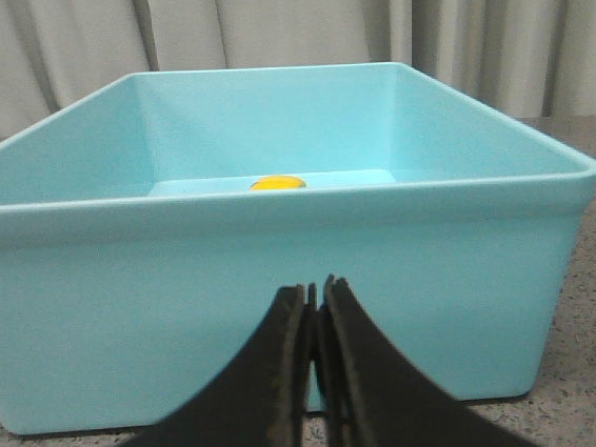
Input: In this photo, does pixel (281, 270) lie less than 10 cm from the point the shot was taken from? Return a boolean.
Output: False
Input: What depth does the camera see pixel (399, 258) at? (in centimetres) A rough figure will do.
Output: Estimated at 18 cm.
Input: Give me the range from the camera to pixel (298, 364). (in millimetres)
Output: I'd estimate 97 mm.
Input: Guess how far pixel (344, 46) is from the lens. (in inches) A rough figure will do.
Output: I'd say 25 in.
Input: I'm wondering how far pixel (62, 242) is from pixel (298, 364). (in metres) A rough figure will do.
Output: Roughly 0.11 m in a straight line.
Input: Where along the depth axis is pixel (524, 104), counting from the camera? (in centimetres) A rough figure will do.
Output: Maybe 66 cm.
